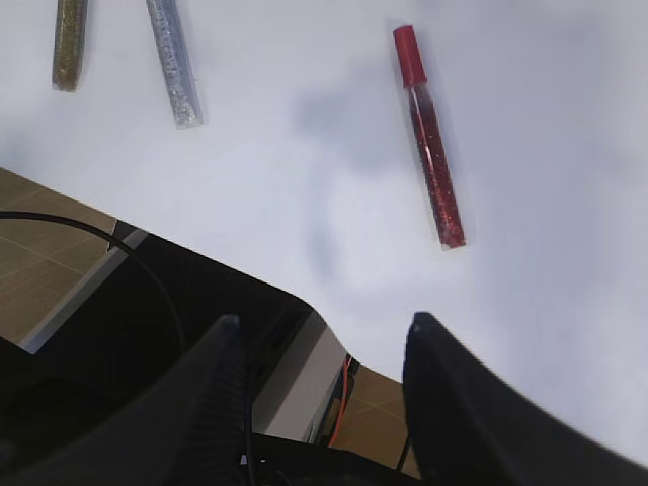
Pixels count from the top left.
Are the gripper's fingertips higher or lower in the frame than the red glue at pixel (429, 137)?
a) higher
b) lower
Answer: b
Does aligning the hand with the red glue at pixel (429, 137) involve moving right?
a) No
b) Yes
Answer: b
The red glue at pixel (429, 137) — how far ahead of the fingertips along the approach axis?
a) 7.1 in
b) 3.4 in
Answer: a
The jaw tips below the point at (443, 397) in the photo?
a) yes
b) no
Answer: b
